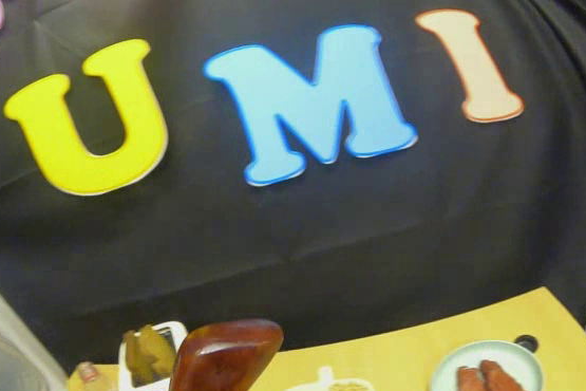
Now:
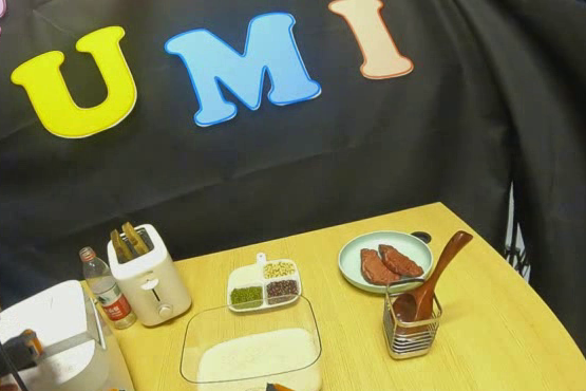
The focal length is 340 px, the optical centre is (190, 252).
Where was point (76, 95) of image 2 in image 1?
[86, 136]
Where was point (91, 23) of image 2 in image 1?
[104, 37]
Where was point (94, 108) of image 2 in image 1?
[110, 155]
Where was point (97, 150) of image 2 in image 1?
[116, 212]
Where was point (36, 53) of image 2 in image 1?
[35, 77]
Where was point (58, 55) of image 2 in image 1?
[62, 80]
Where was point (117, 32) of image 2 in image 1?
[139, 47]
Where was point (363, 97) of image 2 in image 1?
[467, 148]
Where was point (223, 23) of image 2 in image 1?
[283, 38]
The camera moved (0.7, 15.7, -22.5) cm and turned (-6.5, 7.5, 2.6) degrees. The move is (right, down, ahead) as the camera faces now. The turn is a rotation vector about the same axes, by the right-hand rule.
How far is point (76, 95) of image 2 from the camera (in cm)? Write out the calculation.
In image 1: (86, 136)
Lens distortion: too large to triangulate
Depth ~ 78.2 cm
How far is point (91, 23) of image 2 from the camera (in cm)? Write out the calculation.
In image 1: (104, 37)
Lens distortion: too large to triangulate
Depth ~ 67.6 cm
